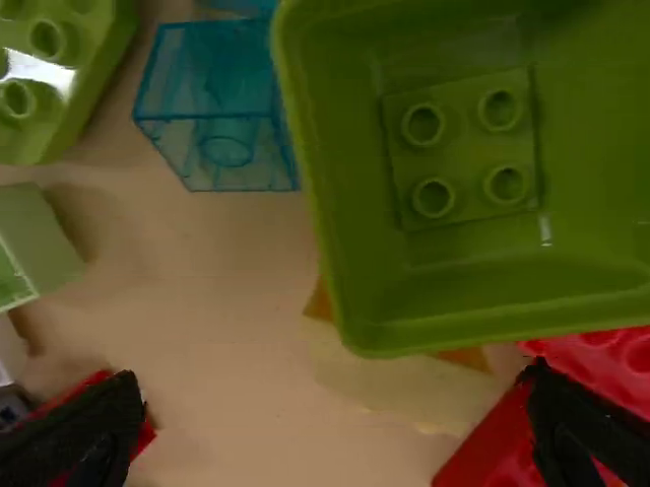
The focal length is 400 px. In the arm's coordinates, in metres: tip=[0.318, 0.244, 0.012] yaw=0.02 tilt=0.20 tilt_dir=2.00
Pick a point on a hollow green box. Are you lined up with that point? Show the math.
Hollow green box: pixel (599, 183)
Where the gripper would land: (343, 324)
Gap right in the picture ≈ 0.054 m
Gap up in the picture ≈ 0.049 m
Picture right, in the arm's axes = (cos(yaw), sin(yaw)) = (cos(0.02), sin(0.02)) = (1.000, 0.020)
Picture up, in the arm's axes = (-sin(yaw), cos(yaw)) = (-0.020, 1.000)
Move = gap right · picture right + gap up · picture up = 0.054 · (1.000, 0.020) + 0.049 · (-0.020, 1.000) = (0.053, 0.050) m
Target = tip + move = (0.318, 0.244) + (0.053, 0.050) = (0.371, 0.294) m
Distance to move = √(0.053² + 0.050²) = 0.073 m
Lined up (within 0.02 m)? 0.073 ≥ 0.02, so no
